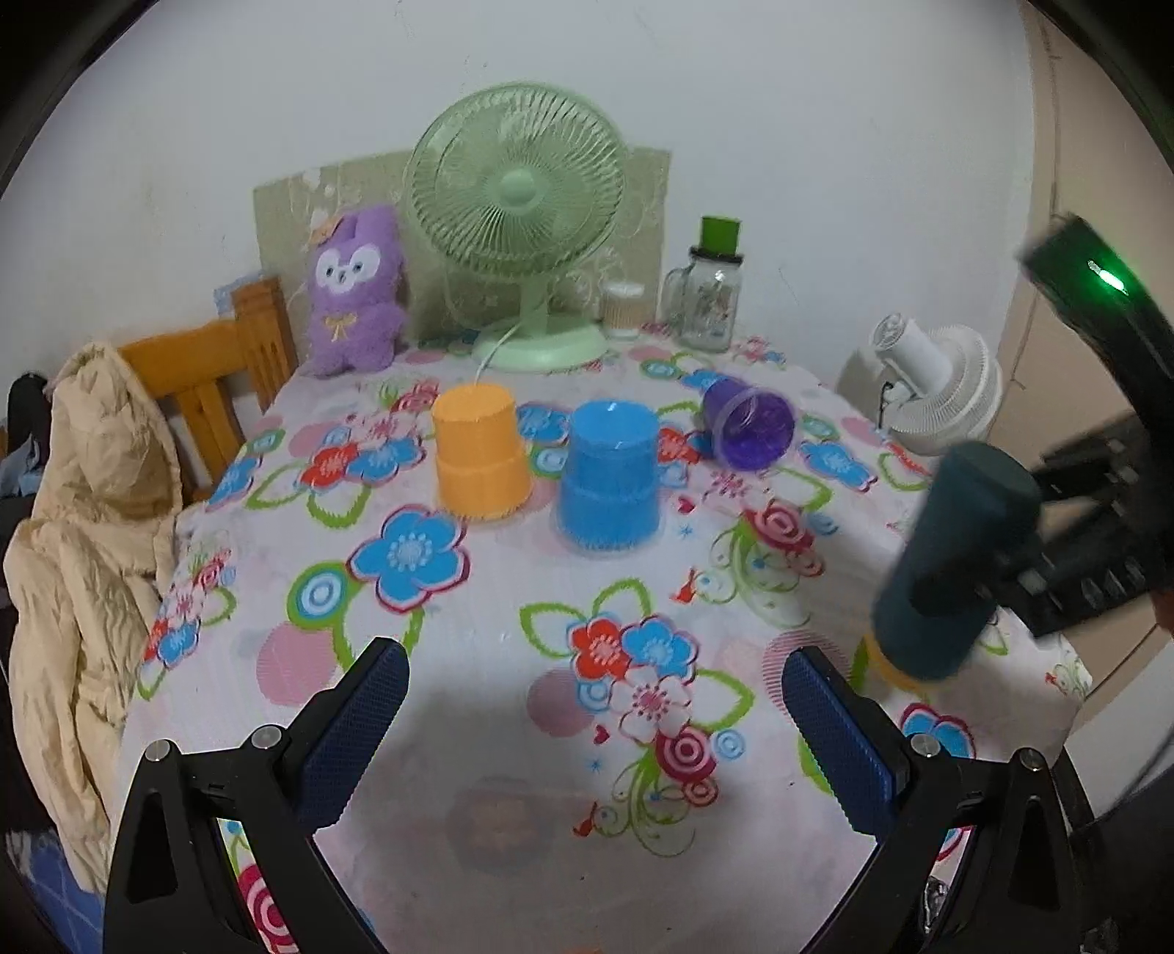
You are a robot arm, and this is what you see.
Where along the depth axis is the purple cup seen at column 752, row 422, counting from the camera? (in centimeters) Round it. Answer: 36 centimeters
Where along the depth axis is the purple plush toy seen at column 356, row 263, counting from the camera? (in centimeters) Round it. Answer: 43 centimeters
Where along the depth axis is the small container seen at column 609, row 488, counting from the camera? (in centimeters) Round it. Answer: 25 centimeters
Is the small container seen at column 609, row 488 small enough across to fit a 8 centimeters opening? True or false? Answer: true
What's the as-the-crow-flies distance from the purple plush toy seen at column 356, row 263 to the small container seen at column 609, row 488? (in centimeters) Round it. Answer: 45 centimeters
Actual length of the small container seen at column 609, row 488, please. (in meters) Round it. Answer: 0.09 meters
